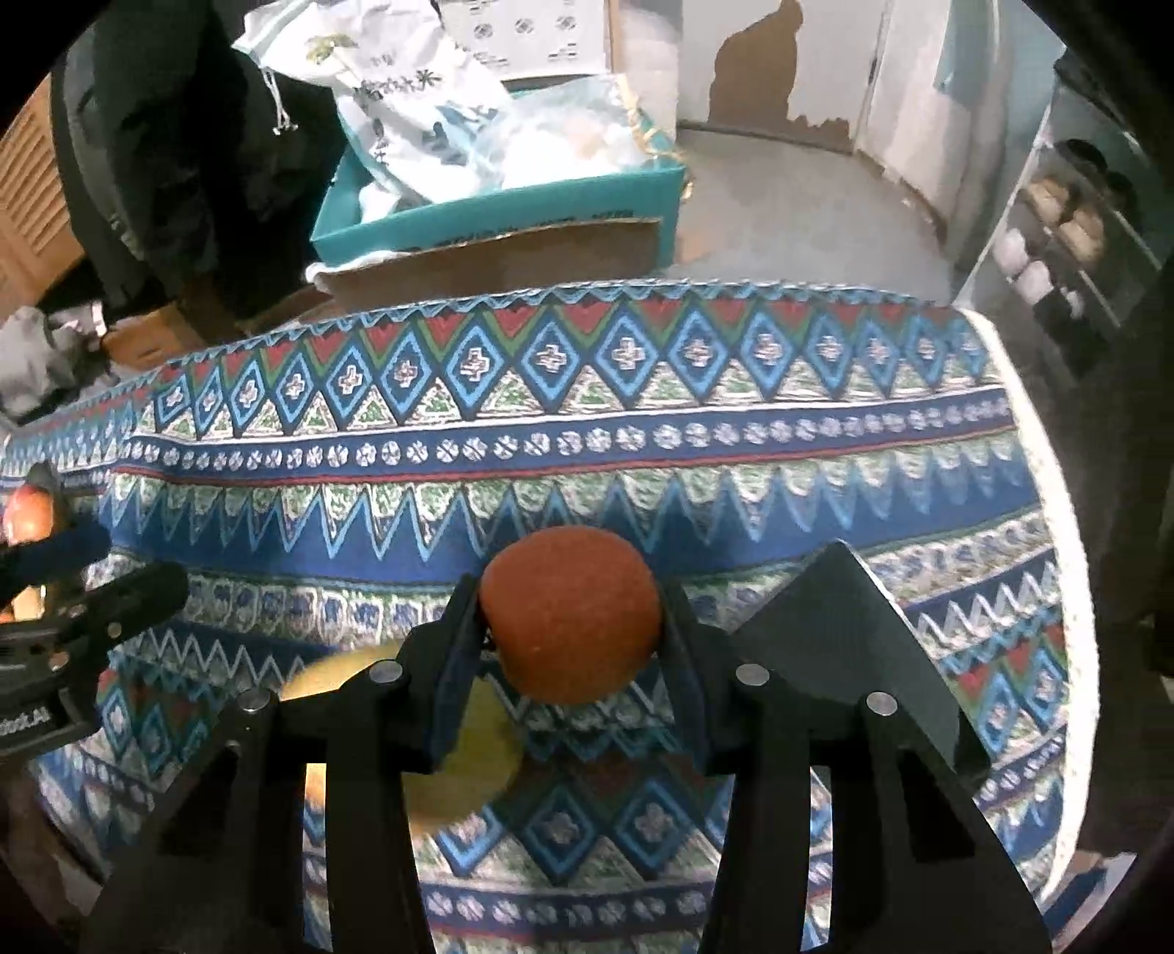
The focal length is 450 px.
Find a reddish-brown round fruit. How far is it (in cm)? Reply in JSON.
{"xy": [569, 597], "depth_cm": 9.5}
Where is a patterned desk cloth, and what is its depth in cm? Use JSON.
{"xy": [332, 472], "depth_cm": 20.4}
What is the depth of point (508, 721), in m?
0.131
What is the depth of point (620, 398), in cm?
20.6
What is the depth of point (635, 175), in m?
0.329
